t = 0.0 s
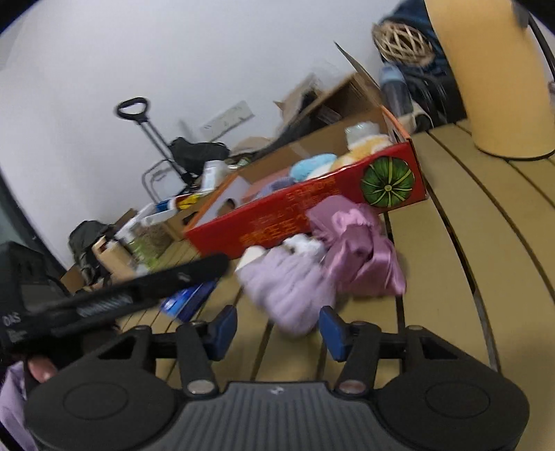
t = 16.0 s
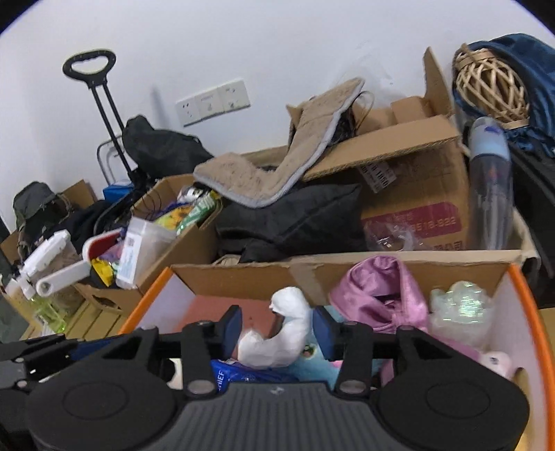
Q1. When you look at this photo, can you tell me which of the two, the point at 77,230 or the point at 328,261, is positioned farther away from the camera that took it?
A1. The point at 77,230

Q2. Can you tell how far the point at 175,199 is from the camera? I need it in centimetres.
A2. ~53.5 cm

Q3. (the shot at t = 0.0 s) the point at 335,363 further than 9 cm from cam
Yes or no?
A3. Yes

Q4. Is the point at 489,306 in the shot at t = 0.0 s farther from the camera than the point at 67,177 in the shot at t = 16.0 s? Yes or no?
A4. No

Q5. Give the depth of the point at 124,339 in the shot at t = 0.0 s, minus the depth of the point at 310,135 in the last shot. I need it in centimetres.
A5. -27.0 cm

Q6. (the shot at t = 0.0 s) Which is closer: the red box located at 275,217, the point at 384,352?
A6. The point at 384,352

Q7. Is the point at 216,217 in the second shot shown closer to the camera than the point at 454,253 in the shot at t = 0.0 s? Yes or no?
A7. No

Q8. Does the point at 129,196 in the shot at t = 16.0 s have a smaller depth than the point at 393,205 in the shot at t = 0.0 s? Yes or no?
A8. No

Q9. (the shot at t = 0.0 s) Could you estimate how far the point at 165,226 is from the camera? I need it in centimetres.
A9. ~62.1 cm

